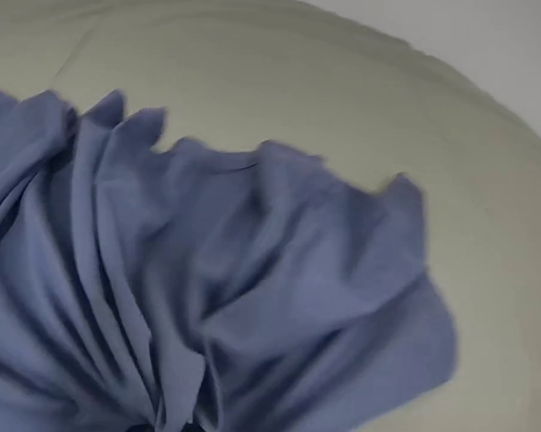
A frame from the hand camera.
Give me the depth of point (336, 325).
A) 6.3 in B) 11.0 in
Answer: A
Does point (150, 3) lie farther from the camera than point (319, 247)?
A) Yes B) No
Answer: A
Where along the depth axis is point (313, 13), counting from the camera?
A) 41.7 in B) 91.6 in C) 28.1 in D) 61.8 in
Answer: C
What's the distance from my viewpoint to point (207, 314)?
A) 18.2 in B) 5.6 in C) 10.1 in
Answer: B
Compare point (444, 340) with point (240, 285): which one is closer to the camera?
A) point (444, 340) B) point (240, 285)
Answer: B
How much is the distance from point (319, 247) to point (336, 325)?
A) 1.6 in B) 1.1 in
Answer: A
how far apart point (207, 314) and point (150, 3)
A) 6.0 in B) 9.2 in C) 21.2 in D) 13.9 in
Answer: C
